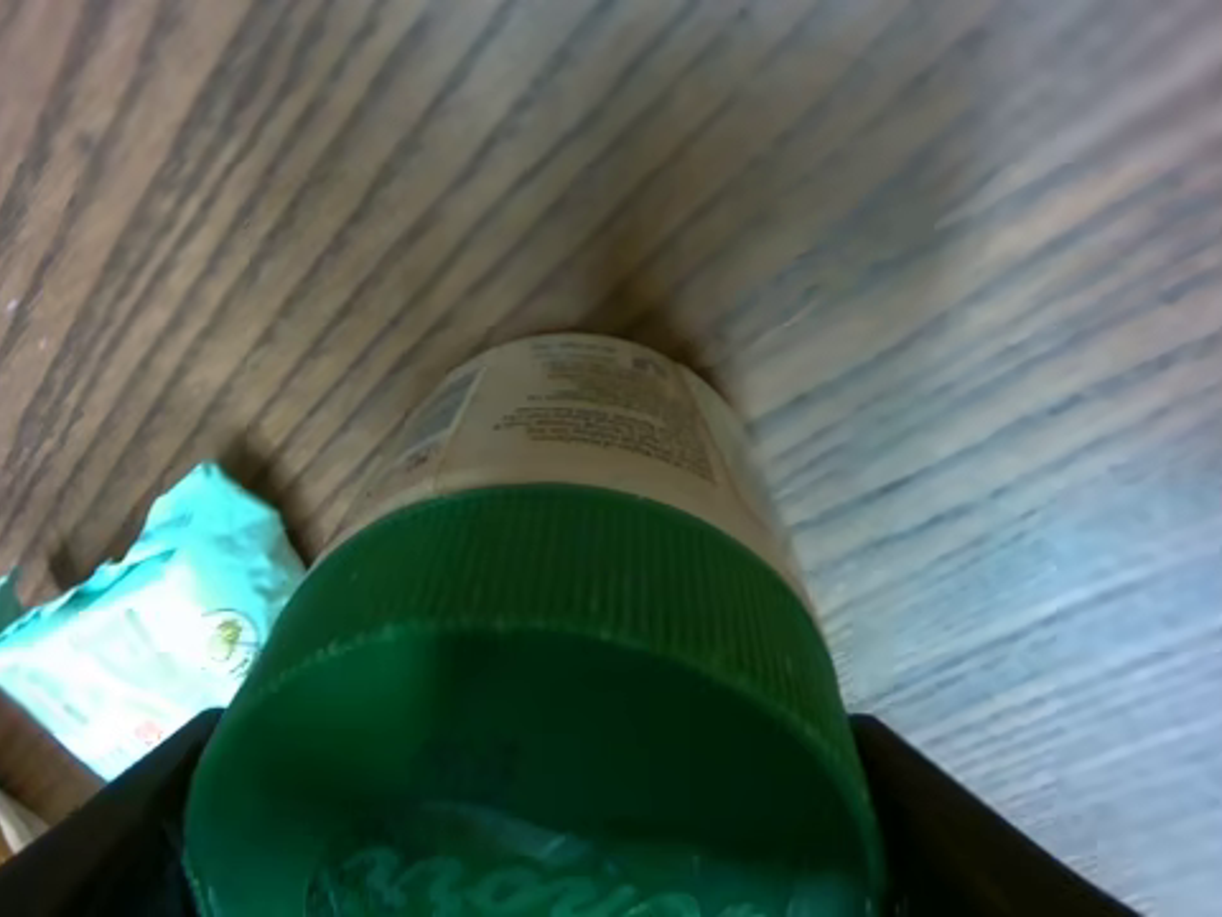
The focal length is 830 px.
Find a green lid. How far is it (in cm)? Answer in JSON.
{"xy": [543, 661], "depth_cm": 6.2}
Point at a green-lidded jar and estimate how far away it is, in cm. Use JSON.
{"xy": [530, 737], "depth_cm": 6.5}
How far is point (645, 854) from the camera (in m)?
0.068
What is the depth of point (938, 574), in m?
0.151
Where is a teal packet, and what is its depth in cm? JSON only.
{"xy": [123, 658], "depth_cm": 14.9}
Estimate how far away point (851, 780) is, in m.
0.066
